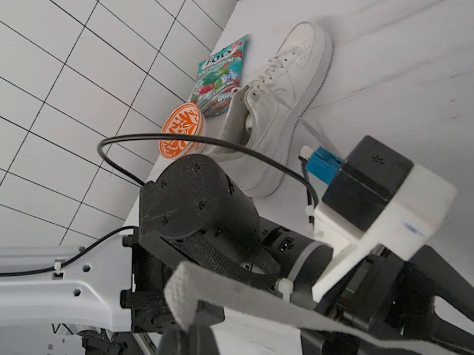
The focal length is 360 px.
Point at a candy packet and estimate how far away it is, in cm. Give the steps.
Location: (220, 69)
Opposite edges: (209, 116), (226, 47)
Span in the image = √((226 − 209)² + (116 − 47)²) = 71 px
Actual span ≈ 15.4 cm
Depth = focal length × actual span ÷ span in the image = 360 × 15.4 ÷ 71 = 78.1 cm
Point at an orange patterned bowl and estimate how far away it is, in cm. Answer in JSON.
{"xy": [185, 121], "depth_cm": 71.9}
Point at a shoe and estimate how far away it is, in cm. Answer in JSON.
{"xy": [271, 103], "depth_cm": 51.6}
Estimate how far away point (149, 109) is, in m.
0.847
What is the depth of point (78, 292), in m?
0.305
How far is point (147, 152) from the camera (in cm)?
86.4
